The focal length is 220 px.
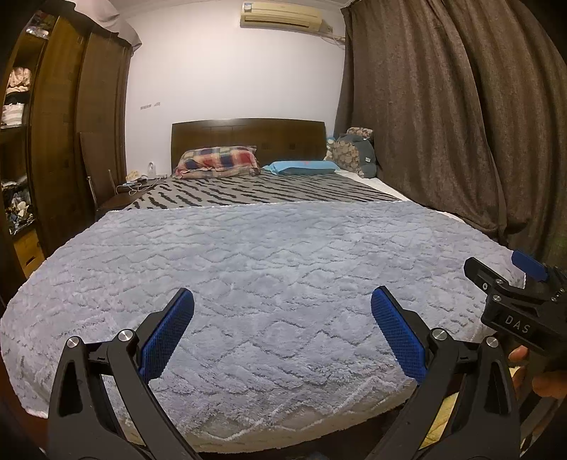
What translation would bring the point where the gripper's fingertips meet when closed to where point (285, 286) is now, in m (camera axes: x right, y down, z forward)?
(0.003, 0.067, 0.242)

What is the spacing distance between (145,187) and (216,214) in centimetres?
120.7

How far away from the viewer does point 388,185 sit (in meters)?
1.41

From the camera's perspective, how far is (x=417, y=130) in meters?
1.02

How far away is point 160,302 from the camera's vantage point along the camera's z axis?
0.30 meters

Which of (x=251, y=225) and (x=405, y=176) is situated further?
(x=405, y=176)

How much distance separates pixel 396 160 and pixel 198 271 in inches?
54.85

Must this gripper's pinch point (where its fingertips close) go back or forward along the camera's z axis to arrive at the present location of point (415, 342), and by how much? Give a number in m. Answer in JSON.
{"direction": "back", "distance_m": 0.067}

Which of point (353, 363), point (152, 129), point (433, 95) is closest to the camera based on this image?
point (353, 363)

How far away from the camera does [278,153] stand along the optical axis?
196.0 cm

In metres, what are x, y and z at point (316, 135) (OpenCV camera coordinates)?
(0.324, -0.921, 2.005)

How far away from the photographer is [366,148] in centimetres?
167.2

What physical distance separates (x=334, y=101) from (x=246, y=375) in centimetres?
236.6

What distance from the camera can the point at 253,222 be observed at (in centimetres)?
66.4

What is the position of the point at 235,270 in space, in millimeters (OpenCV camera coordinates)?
(-96, 84, 418)

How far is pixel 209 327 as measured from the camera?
27.3 centimetres

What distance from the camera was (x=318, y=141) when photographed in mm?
2023

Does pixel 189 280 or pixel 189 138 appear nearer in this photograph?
pixel 189 280

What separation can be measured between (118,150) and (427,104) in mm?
2529

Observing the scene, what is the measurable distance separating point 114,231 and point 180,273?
0.39 meters

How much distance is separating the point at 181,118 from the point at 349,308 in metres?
2.10

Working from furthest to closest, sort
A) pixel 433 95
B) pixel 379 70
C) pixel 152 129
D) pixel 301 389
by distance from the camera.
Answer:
1. pixel 152 129
2. pixel 379 70
3. pixel 433 95
4. pixel 301 389

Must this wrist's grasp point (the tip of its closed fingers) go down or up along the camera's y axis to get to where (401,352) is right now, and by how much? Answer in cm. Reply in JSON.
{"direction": "down", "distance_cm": 1.8}

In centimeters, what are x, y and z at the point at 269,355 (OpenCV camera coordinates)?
(-1.9, 15.7, 23.7)

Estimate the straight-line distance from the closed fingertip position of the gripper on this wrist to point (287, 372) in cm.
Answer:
15.9

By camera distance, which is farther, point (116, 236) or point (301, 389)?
point (116, 236)

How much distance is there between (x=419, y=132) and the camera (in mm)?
1015
